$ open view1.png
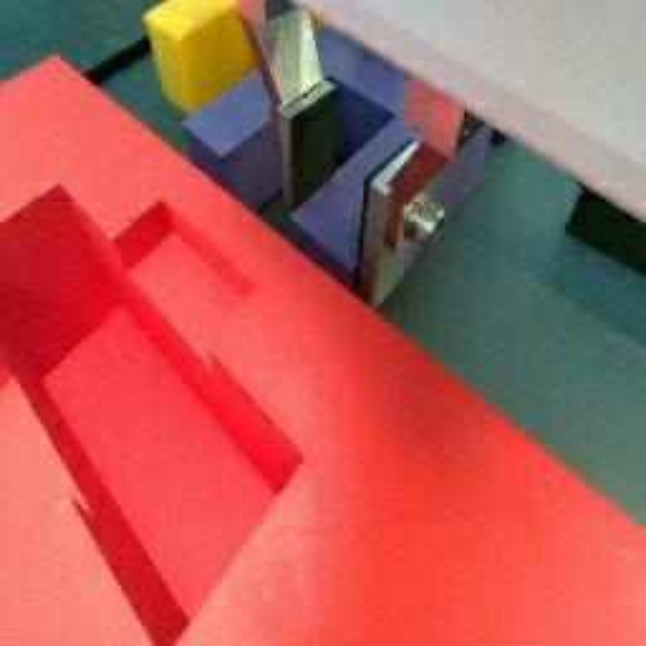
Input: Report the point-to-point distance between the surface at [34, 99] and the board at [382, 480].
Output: 16.1 centimeters.
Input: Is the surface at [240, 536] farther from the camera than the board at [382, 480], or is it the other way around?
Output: The surface at [240, 536].
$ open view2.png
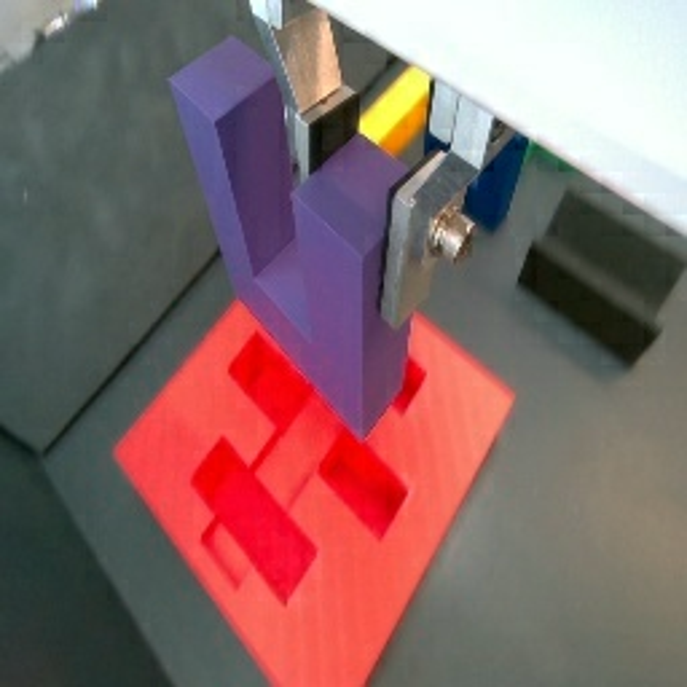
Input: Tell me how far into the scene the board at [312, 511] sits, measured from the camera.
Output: 31.0 centimeters.
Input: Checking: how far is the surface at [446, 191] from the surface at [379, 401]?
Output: 9.7 centimeters.
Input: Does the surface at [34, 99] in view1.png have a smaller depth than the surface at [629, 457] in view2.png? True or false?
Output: True.
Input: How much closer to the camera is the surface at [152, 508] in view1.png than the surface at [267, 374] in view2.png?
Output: 27.9 centimeters.
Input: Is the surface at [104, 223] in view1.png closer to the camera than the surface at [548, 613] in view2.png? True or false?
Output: True.
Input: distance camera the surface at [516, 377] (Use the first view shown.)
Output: 14.3 centimeters.
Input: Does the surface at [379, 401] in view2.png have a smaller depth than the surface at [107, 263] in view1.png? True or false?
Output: False.
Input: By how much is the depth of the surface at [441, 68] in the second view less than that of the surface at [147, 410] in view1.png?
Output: 5.7 centimeters.
